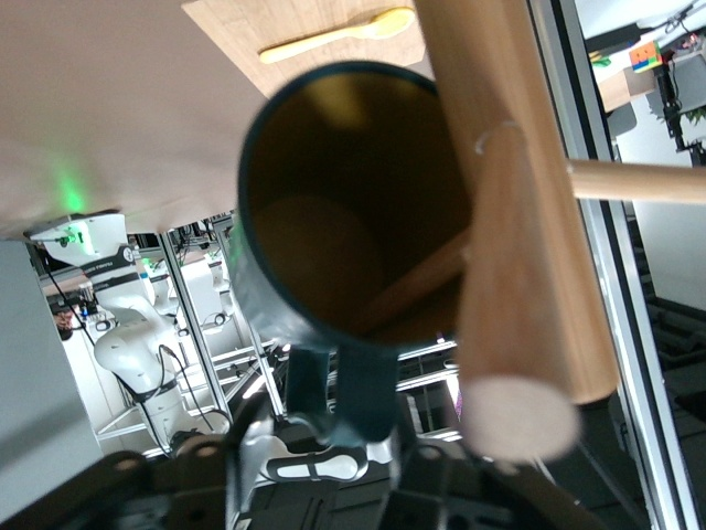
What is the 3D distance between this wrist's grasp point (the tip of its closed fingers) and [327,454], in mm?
999

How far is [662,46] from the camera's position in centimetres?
114.3

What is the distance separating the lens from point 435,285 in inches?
5.54

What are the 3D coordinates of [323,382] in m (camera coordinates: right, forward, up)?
(-0.012, 0.158, -0.042)

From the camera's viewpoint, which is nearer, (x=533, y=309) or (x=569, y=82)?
(x=533, y=309)

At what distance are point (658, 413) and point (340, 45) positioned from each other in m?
0.631

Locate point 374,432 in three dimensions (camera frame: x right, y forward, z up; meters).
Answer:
(0.006, 0.132, -0.050)

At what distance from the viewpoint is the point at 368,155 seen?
0.572 feet

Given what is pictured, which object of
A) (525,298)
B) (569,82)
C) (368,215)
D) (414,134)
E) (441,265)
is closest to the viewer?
(525,298)

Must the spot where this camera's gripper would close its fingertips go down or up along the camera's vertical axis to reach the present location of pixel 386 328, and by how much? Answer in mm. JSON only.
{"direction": "up", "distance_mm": 40}

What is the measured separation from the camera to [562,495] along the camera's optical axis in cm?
9.8

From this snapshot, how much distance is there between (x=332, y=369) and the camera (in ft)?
0.518

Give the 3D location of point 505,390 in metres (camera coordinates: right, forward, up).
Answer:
(0.033, 0.093, -0.026)

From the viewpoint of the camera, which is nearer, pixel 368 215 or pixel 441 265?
pixel 441 265

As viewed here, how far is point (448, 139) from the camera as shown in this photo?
14.9 cm

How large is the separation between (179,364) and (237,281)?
3.679 feet

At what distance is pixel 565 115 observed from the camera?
1.620 feet

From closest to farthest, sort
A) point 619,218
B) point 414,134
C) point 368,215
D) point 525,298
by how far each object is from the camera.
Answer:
1. point 525,298
2. point 414,134
3. point 368,215
4. point 619,218

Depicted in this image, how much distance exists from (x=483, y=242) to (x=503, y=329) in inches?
0.78

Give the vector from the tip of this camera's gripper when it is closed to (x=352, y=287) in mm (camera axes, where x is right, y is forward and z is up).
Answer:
(8, 43, 54)

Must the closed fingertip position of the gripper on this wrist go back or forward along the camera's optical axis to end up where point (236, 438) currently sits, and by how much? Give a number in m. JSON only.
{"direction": "back", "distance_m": 0.038}

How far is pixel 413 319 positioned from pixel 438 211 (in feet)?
0.158

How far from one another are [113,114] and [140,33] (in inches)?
7.34

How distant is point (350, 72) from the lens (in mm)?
140

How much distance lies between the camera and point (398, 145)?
165 mm

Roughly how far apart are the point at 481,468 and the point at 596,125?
1.682ft

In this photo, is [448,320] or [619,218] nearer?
[448,320]
